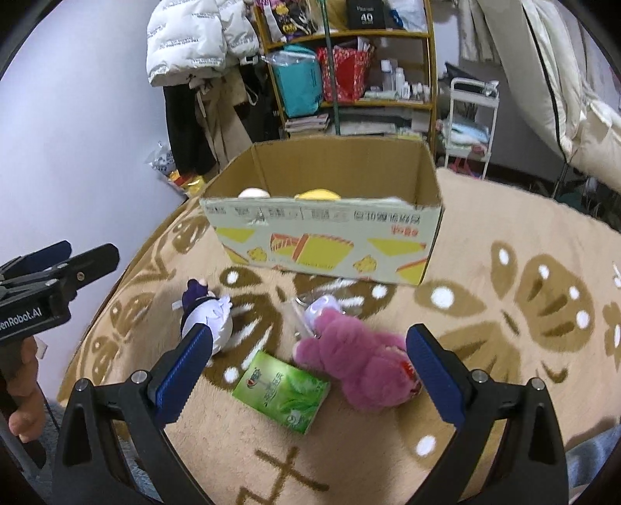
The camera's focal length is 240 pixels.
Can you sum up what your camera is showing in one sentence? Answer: My gripper's open jaws are over a tan patterned blanket holding a pink plush toy, a small purple and white toy, a green packet and an open cardboard box, with cluttered shelves and hanging clothes behind.
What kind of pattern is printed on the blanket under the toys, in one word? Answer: Floral
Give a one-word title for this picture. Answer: Tidying
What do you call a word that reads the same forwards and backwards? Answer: A palindrome
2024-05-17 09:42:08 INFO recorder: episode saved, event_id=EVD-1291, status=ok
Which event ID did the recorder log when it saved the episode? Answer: The recorder logged event ID EVD-1291.
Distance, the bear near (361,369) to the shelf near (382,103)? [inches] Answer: They're about 39.4 in apart.
